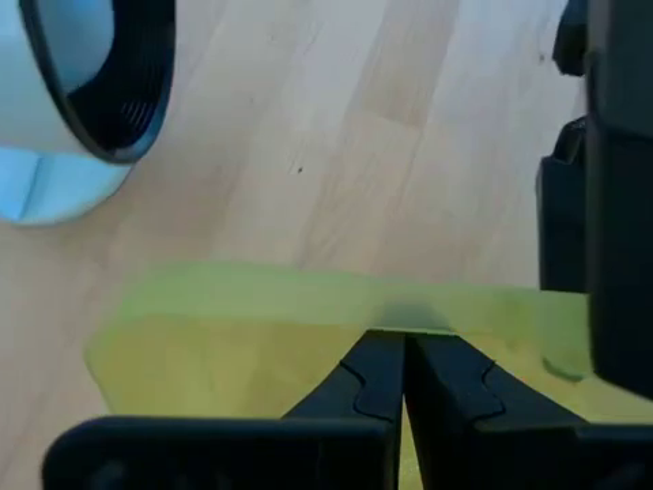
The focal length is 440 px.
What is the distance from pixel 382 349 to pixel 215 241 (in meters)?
0.19

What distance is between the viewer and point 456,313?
0.330 feet

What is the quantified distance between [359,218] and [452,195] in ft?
0.20

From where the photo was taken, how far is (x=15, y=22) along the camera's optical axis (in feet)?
0.37

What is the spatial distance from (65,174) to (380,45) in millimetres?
206

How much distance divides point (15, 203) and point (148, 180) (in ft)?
0.21

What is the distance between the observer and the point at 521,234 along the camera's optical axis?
272 millimetres

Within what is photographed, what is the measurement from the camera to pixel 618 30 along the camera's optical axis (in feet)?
0.24

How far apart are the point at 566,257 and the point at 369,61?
0.627 feet

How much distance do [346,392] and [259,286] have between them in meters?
0.05

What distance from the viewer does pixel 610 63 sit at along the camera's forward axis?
0.07 metres

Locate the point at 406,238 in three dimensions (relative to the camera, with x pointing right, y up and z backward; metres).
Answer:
(0.048, 0.004, -0.263)

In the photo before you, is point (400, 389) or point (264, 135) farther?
point (264, 135)

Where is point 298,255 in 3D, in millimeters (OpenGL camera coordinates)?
(-16, -6, -254)

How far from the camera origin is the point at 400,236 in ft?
0.86

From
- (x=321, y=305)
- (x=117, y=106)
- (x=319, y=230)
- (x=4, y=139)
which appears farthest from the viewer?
(x=319, y=230)

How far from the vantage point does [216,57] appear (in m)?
0.28

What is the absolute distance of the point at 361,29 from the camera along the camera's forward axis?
29.4cm

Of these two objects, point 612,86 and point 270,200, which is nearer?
point 612,86

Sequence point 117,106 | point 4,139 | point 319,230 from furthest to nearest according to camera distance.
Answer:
1. point 319,230
2. point 117,106
3. point 4,139

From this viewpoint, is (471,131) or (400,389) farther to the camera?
(471,131)

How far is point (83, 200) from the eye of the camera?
0.24 m

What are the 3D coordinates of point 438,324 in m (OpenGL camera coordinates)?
(0.025, -0.018, -0.098)
